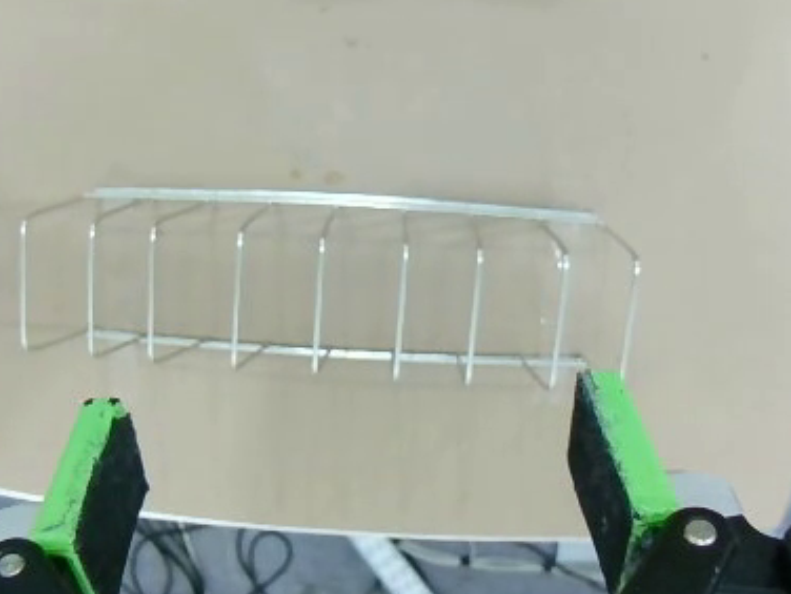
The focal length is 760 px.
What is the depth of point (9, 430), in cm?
46.8
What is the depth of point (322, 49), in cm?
43.7
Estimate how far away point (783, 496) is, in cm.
44.8
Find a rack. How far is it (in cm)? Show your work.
Position in the image: (430, 236)
Edge pixels: (321, 370), (334, 192)
Size in the image = √((334 - 321)² + (370 - 192)²) = 178 px
Actual size ≈ 10.7 cm
Depth = focal length · actual size / size in the image = 760 · 10.7 / 178 = 45.7 cm
